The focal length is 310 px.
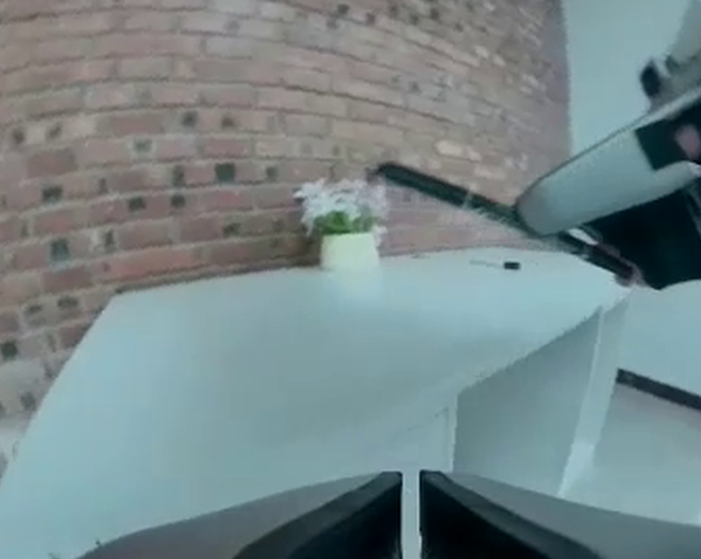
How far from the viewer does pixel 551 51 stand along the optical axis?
1279mm

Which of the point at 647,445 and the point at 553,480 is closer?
the point at 553,480

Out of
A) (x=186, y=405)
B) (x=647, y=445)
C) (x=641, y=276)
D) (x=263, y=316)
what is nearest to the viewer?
(x=641, y=276)

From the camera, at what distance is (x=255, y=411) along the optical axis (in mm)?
188

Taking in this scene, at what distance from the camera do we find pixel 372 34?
0.819 metres

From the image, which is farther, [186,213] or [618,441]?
[618,441]

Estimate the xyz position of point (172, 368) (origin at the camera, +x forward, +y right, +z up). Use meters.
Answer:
(0.258, -0.156, -0.072)

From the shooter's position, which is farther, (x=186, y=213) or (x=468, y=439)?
(x=468, y=439)

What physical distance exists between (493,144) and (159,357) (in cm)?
127.7

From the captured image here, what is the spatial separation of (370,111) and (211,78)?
0.420 metres

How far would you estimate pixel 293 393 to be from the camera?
209 mm

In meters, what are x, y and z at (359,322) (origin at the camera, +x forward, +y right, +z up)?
(0.346, 0.010, -0.047)

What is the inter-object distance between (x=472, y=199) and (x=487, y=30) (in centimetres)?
140.1

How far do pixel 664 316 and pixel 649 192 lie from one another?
183.9 centimetres

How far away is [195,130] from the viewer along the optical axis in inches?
26.00

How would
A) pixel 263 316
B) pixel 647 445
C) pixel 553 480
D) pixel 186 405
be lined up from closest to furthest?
pixel 186 405, pixel 263 316, pixel 553 480, pixel 647 445

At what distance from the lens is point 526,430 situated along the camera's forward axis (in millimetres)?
761

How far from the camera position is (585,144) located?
55.57 inches

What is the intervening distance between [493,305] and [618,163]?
0.999ft

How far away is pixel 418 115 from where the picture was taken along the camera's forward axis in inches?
36.90

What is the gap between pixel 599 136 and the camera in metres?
1.334

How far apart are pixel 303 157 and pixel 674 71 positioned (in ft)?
2.533

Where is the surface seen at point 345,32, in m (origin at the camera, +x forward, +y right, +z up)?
(0.781, -0.042, 0.687)
